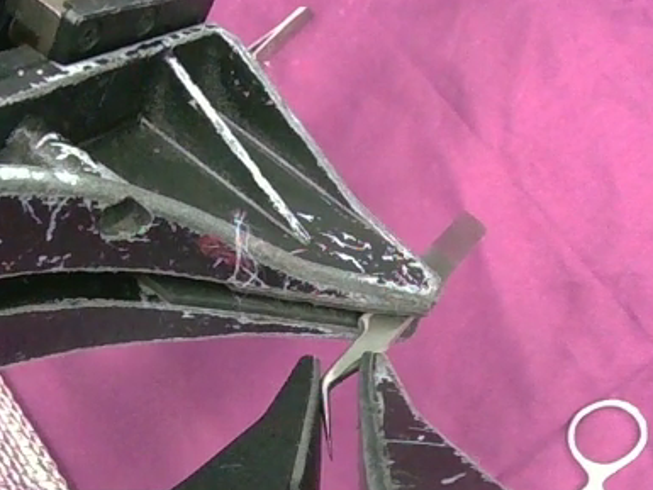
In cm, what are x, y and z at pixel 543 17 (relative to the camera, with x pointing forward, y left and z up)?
(32.9, -9.7, 10.1)

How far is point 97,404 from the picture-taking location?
0.372 meters

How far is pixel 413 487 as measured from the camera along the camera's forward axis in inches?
3.13

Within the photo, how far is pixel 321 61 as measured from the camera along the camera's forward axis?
361 mm

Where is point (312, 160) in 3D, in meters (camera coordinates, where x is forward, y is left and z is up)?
(0.166, 0.003, 0.019)

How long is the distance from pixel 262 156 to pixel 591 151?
0.649ft

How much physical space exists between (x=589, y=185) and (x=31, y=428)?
11.77 inches

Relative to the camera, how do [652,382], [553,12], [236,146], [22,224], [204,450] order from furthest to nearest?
1. [204,450]
2. [553,12]
3. [652,382]
4. [236,146]
5. [22,224]

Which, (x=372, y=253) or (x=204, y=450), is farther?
(x=204, y=450)

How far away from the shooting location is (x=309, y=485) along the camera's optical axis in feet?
0.269

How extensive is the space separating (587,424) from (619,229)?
0.082m

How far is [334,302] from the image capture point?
0.152 m

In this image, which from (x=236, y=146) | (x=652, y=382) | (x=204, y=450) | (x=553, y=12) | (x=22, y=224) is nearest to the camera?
(x=22, y=224)

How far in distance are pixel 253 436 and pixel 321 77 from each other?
0.282 meters

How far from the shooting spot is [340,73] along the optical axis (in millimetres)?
357

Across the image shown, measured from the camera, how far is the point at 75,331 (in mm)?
135

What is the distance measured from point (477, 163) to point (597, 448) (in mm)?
132

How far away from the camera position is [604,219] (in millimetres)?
308

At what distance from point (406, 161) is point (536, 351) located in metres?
0.104

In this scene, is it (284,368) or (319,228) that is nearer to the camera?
(319,228)

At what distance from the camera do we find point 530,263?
315 mm

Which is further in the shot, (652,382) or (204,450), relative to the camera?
(204,450)

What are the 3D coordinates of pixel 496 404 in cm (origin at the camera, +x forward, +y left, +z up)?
(31.0, -7.3, -6.8)
